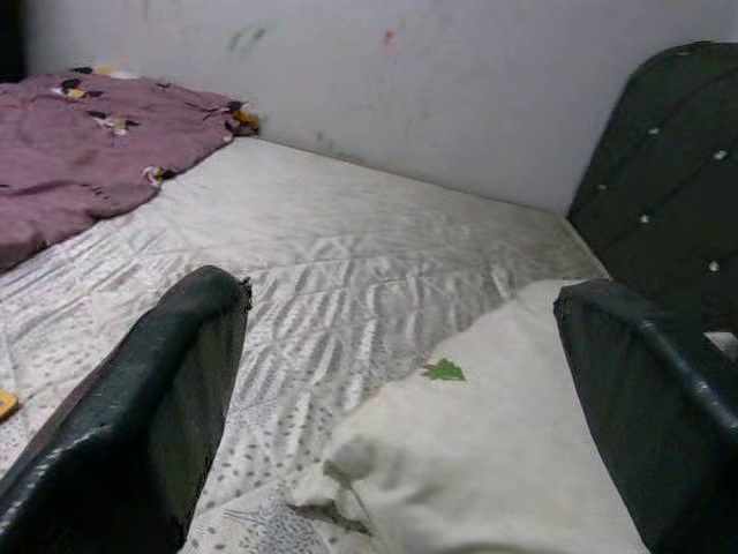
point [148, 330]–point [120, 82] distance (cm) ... 165.6
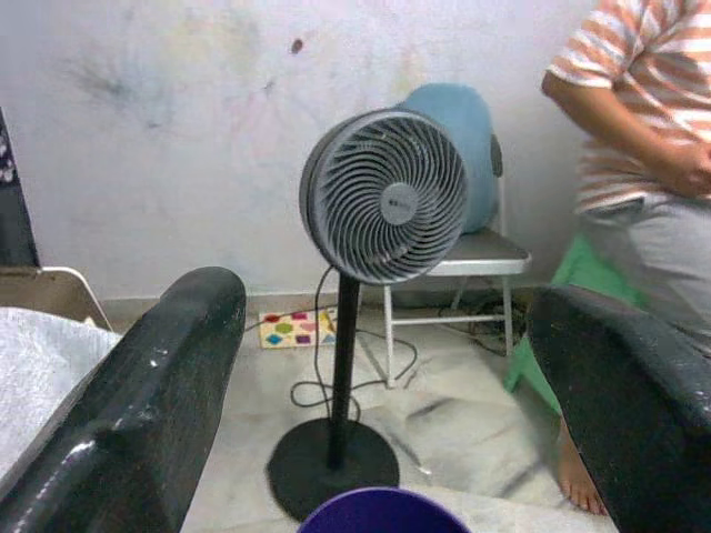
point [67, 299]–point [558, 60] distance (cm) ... 96.3
